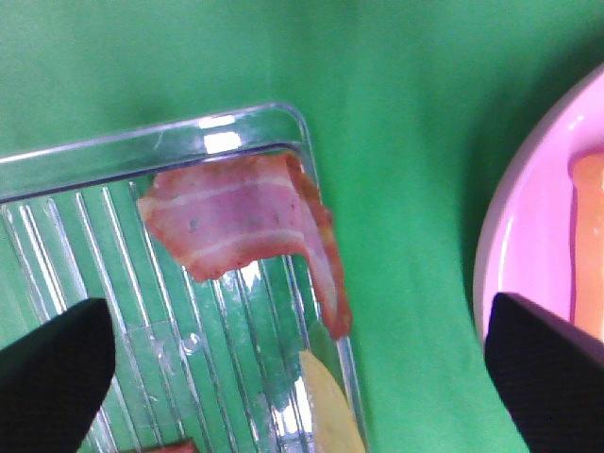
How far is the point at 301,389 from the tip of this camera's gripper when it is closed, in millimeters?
112

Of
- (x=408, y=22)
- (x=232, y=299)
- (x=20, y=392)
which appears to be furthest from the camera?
(x=232, y=299)

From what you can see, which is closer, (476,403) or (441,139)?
(441,139)

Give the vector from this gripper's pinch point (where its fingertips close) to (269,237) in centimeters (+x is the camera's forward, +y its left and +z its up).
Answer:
(7.3, 1.3, 1.9)

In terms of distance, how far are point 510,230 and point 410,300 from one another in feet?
0.172

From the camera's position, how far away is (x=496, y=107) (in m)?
0.192

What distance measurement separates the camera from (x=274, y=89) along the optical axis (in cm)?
18.7

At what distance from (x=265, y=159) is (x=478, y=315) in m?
0.109

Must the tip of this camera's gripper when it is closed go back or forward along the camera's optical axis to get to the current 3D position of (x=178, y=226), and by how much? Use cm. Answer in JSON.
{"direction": "forward", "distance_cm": 6.4}

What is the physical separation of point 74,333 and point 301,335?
0.127 metres

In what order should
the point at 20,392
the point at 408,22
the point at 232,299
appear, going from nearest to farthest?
the point at 20,392, the point at 408,22, the point at 232,299

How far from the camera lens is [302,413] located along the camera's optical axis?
0.222 meters

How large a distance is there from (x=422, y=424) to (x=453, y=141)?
0.138 metres

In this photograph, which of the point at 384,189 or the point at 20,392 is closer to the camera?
the point at 20,392

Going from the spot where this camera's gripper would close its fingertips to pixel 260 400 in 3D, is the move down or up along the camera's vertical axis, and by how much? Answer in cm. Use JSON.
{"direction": "down", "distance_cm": 6.0}

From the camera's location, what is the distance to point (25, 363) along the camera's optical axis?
0.085 metres

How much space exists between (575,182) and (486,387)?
0.105m

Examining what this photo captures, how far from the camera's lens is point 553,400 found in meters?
0.095

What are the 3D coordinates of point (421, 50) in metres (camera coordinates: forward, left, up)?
(0.186, -0.048, 0.062)

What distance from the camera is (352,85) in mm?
188

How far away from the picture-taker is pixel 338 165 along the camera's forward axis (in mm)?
195

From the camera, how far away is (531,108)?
0.633ft

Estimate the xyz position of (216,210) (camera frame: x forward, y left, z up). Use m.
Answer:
(0.187, 0.034, -0.002)

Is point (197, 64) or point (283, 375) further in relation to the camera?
point (283, 375)

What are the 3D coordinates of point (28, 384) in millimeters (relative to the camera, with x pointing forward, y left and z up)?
(85, 49, -33)

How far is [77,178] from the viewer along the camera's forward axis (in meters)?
0.191
